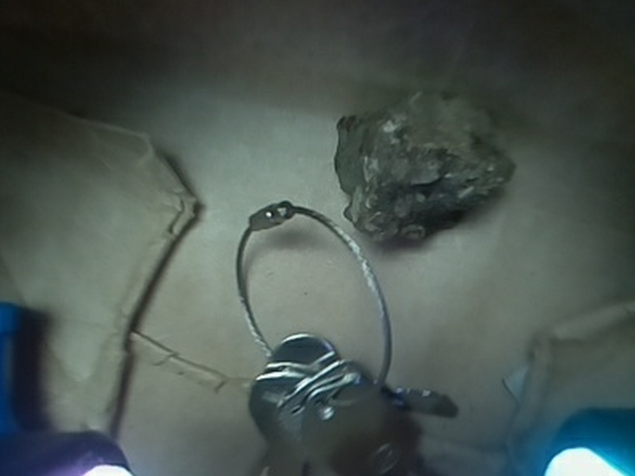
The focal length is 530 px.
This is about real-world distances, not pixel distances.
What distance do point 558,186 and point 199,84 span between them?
94mm

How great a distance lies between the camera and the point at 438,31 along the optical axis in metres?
0.117

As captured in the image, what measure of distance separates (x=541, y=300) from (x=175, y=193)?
3.74 inches

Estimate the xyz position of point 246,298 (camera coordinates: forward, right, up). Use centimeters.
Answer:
(13.6, -1.8, -1.6)

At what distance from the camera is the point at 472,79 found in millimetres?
124

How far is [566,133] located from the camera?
0.419ft

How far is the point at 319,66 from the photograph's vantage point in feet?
0.426

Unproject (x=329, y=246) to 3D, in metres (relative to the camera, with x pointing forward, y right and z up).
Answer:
(0.136, 0.003, -0.002)

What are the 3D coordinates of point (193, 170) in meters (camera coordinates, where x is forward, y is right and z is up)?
(0.138, -0.032, 0.018)

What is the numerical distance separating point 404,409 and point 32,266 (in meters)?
0.103

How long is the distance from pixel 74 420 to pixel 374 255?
89 mm

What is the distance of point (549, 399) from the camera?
12.6 centimetres

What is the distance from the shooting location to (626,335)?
0.125 meters

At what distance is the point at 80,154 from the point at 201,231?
38 mm

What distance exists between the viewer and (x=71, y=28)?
13.5 centimetres

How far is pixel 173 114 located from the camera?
13.9 cm

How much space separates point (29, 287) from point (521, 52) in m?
0.133

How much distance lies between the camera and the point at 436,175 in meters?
0.106
